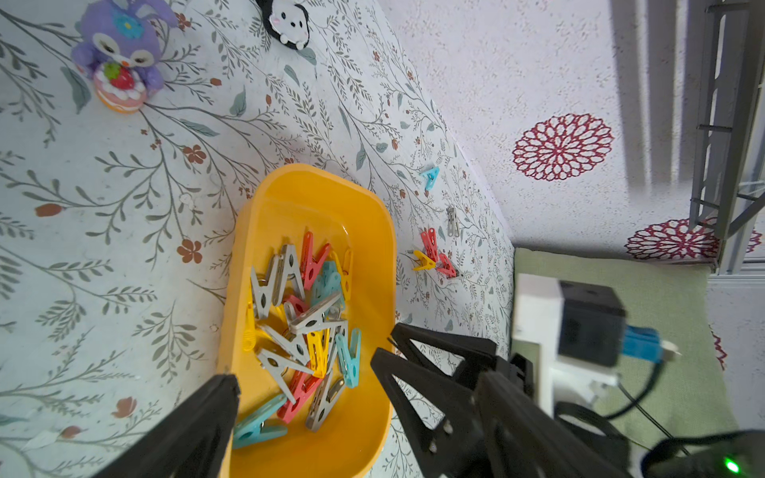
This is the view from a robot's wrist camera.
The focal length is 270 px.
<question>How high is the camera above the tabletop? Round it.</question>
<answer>10 in</answer>
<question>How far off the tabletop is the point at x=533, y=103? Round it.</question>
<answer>6 in</answer>
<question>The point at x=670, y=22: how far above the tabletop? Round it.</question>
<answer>13 in</answer>
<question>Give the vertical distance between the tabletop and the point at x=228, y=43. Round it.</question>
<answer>0 in</answer>
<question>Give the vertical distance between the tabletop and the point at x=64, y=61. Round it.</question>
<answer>0 in</answer>
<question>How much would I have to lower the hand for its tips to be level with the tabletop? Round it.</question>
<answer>7 in</answer>
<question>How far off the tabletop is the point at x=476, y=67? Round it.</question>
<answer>3 in</answer>
